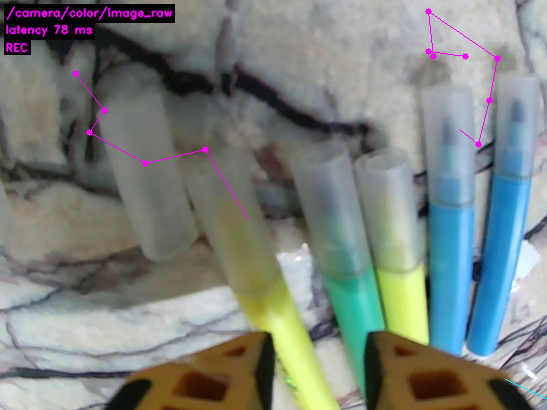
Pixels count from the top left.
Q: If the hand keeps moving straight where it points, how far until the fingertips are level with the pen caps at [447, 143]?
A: 3.6 cm
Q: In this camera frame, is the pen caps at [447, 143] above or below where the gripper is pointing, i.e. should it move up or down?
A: up
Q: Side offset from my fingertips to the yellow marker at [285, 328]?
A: 0.5 cm left
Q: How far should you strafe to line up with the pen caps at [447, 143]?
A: 4.4 cm right
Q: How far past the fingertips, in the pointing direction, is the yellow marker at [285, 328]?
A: 0.8 cm
